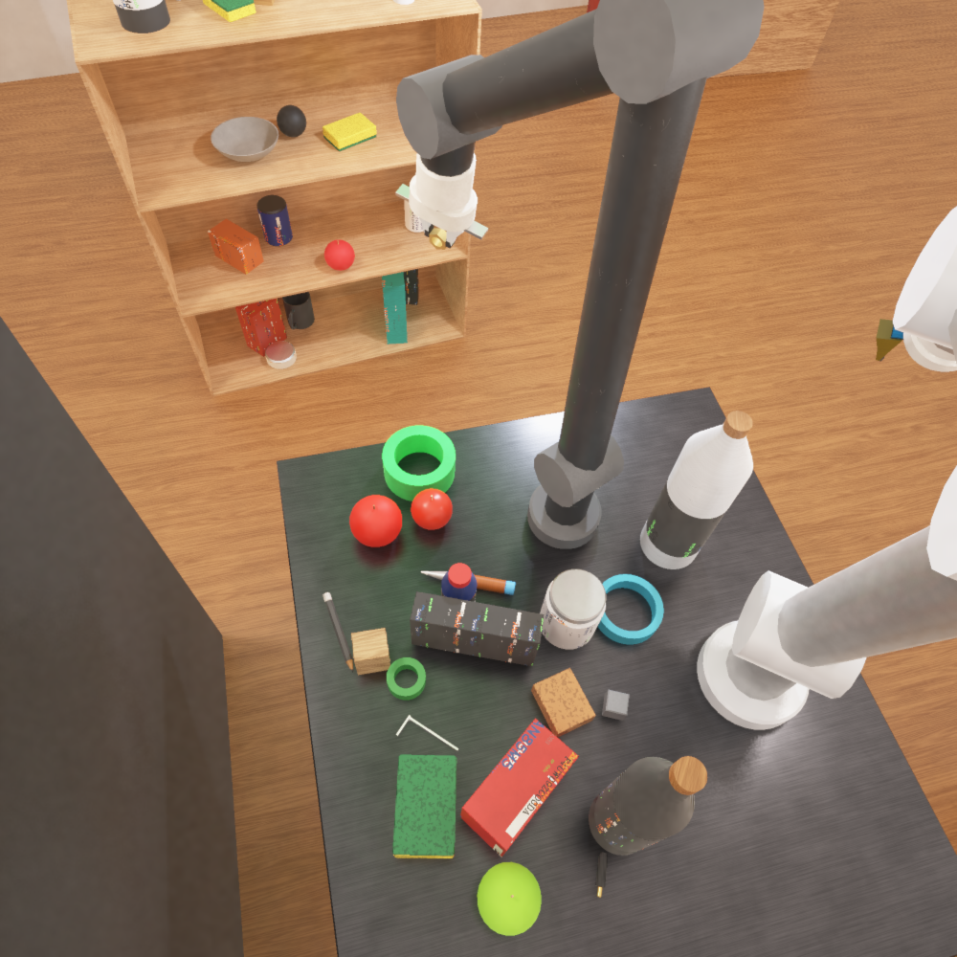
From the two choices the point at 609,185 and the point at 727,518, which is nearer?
the point at 609,185

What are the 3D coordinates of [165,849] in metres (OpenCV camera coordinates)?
(-0.448, 0.530, 1.046)

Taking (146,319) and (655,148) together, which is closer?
(655,148)

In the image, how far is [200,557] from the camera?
1.794m

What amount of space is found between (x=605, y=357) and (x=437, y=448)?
42.5 cm

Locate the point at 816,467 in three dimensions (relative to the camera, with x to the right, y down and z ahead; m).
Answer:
(0.939, -0.031, 2.031)

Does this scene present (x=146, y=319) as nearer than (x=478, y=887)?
No

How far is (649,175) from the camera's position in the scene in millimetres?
612

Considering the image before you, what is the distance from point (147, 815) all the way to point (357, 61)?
5.296 feet

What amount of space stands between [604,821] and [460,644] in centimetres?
28.0

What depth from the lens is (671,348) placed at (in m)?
2.243

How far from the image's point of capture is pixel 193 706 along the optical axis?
1.336 metres

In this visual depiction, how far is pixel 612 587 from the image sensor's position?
3.476 feet

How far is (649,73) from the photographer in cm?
53.1

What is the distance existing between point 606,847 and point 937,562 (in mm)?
591

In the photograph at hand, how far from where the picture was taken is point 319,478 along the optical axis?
115.0cm

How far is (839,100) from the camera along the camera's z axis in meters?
3.038

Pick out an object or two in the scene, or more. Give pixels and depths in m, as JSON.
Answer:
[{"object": "bottle", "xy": [699, 492], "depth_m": 0.921}]
